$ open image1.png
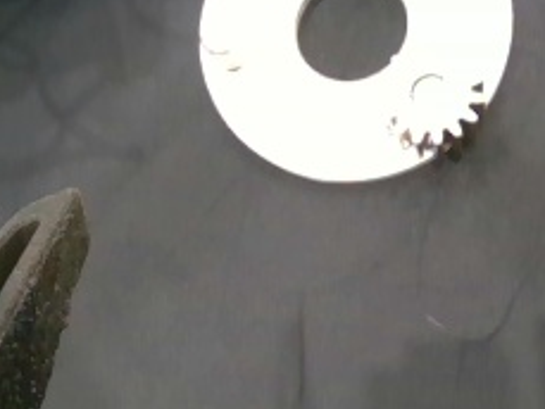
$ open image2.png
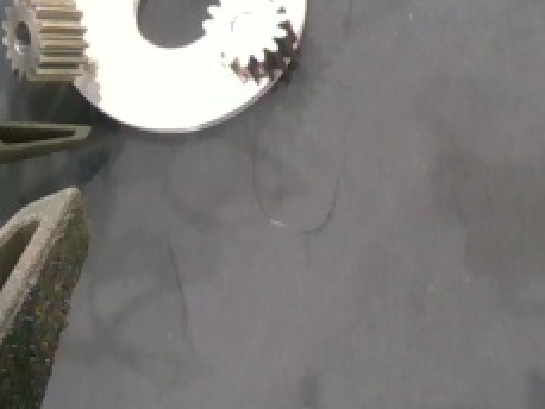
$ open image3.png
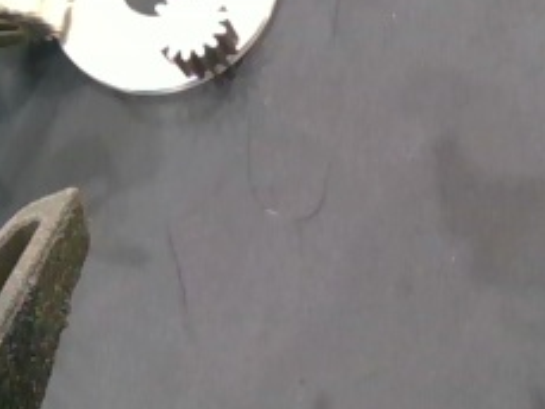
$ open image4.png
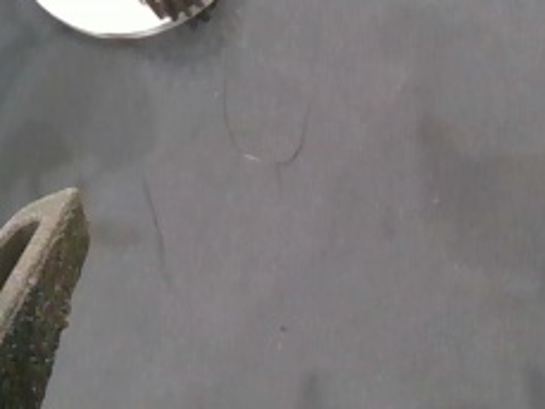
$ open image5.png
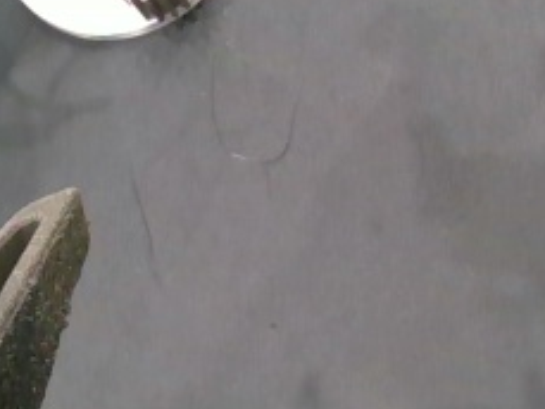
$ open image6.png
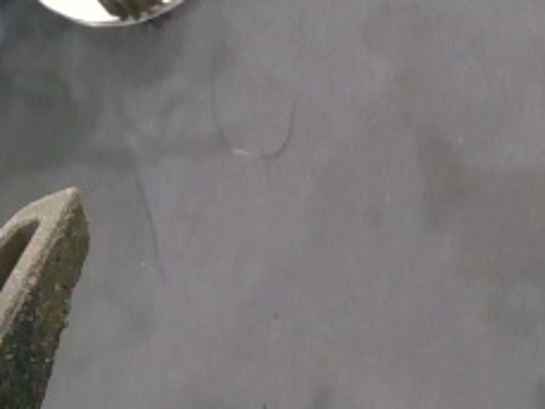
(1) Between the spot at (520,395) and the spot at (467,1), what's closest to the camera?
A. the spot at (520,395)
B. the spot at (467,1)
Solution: A
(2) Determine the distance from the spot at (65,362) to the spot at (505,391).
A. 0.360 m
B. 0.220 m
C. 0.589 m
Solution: B
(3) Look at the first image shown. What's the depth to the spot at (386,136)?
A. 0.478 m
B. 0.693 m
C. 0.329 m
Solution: C
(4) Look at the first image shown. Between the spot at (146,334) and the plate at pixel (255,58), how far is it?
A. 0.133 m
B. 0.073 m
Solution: A
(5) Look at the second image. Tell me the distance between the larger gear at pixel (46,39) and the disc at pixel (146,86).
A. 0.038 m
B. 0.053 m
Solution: B
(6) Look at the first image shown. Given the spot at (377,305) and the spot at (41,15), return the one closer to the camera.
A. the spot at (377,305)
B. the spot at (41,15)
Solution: A
